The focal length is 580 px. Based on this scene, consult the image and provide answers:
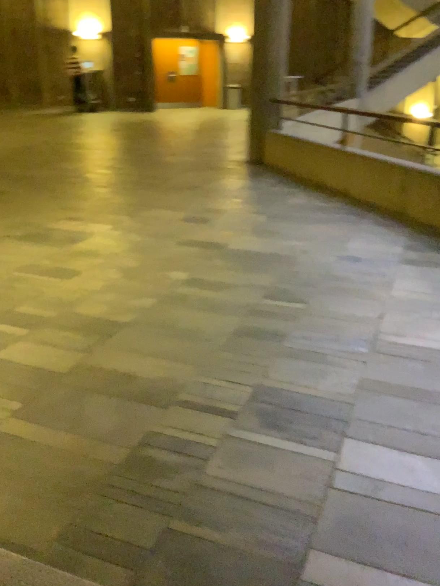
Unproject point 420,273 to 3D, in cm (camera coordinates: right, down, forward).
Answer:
(143, -14, 414)

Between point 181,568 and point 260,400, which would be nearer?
point 181,568

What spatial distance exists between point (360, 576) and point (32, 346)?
1985 millimetres

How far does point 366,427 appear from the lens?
2.43 metres

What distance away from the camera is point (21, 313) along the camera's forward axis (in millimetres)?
3408

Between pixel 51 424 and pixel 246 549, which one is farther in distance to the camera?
pixel 51 424

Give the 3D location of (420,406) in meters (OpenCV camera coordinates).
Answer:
(0.88, 0.50, 2.57)

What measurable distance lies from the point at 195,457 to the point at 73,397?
2.23 ft

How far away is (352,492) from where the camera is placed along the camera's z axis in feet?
6.78

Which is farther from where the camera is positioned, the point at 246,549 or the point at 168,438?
the point at 168,438

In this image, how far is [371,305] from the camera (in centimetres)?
360

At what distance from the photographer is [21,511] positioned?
1.96 m

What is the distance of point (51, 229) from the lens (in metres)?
4.89

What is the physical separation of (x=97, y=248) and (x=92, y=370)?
185 centimetres

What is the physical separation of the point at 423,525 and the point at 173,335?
164 cm

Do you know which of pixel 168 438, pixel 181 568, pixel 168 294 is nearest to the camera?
pixel 181 568

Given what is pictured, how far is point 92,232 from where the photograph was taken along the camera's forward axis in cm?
484

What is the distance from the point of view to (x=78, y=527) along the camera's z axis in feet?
6.22

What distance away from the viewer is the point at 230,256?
437 cm

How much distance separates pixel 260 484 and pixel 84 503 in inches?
24.3

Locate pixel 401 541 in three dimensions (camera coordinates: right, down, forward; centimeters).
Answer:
(57, 79, 186)

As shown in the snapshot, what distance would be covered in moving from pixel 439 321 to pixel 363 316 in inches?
17.1

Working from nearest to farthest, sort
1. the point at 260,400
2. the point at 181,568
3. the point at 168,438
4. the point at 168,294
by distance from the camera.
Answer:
the point at 181,568 → the point at 168,438 → the point at 260,400 → the point at 168,294
